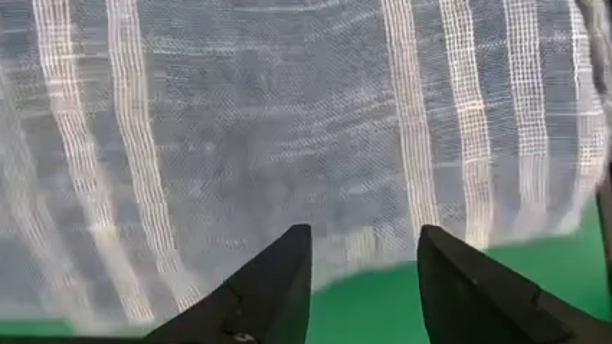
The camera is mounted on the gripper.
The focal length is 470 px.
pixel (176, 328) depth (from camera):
62 mm
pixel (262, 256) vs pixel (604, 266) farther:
pixel (604, 266)
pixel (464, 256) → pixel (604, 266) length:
134 mm
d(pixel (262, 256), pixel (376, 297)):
103 mm
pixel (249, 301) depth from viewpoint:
69 mm
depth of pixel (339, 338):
176 mm
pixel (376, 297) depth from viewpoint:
178 mm
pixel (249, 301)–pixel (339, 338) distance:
118 mm
